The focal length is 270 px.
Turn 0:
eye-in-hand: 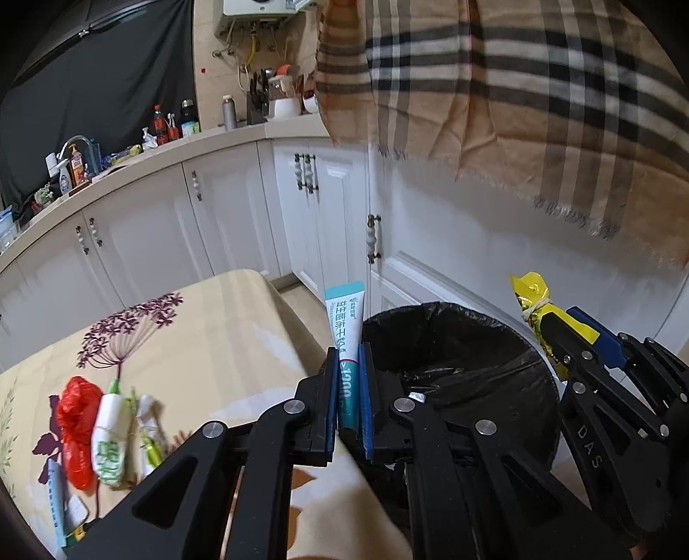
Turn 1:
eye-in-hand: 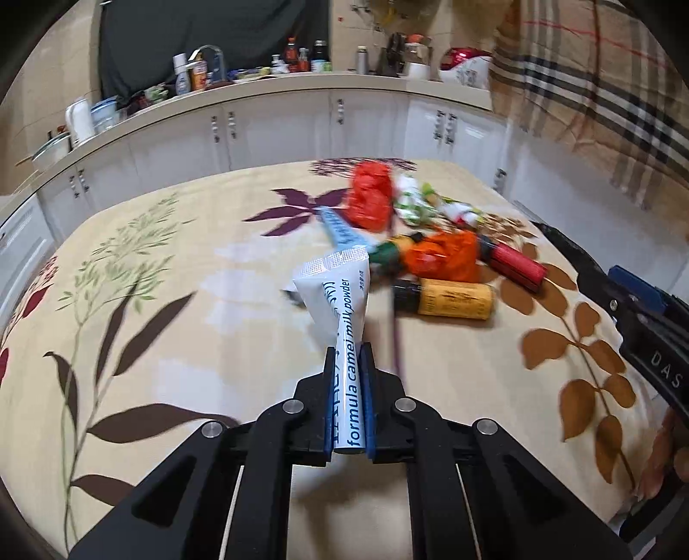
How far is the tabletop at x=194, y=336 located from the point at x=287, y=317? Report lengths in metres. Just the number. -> 0.067
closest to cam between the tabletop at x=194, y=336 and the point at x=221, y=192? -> tabletop at x=194, y=336
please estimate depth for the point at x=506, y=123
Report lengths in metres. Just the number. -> 0.535
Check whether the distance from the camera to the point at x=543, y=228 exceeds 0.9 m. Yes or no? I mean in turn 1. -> no
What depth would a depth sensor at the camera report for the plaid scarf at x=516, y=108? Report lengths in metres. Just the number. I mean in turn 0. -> 0.186
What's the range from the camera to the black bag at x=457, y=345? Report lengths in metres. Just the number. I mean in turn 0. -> 0.347
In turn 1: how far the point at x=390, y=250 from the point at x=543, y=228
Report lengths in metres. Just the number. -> 0.456
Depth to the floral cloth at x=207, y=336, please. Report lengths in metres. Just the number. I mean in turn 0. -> 0.212
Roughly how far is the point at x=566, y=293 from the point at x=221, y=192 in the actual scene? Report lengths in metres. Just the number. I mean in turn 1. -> 0.424
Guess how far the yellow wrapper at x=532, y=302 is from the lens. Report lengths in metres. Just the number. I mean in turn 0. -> 0.150
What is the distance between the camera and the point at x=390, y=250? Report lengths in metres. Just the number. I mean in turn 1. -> 0.187
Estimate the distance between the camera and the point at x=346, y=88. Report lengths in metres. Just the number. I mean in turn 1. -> 0.850
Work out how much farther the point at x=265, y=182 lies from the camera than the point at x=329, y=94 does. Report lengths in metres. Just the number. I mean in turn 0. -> 0.588
